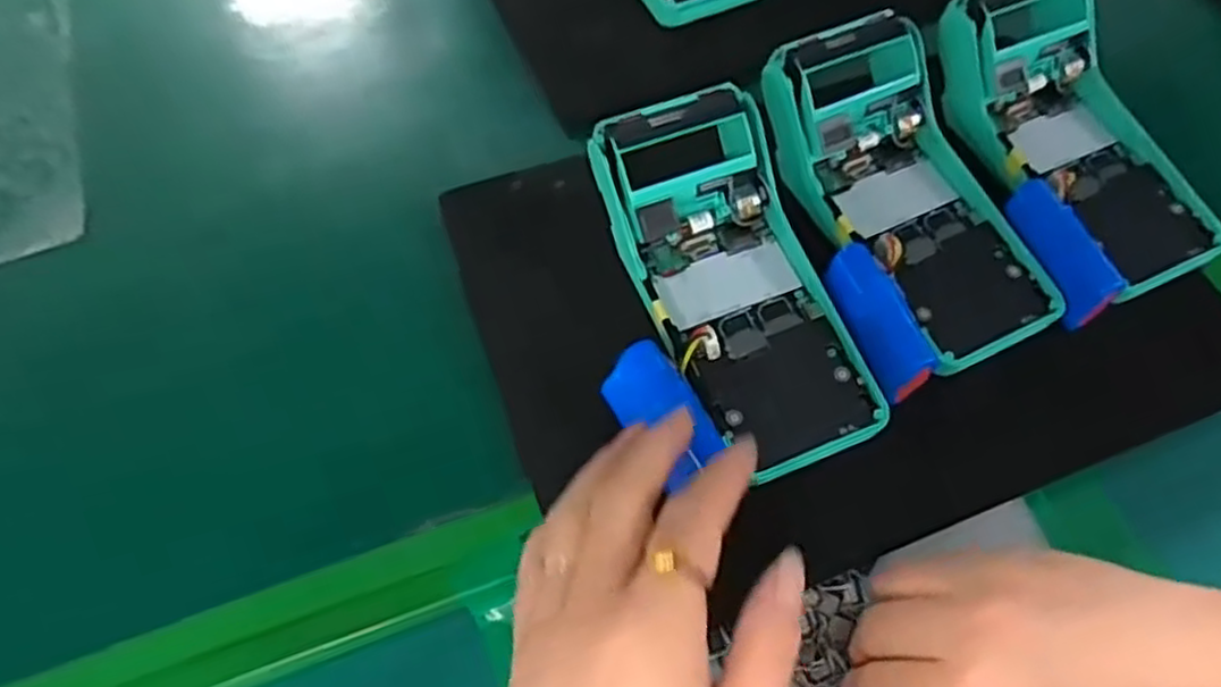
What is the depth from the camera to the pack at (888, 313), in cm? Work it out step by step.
Opposite edges: (841, 248), (919, 388)
Actual size across the line of sight ≈ 7.1 cm
Size in pixels = √((919 − 841)² + (388 − 248)²) = 160 px
Focal length ≈ 810 px
Distance from the camera = focal length × actual size / size in pixels = 810 × 7.1 / 160 = 35.9 cm
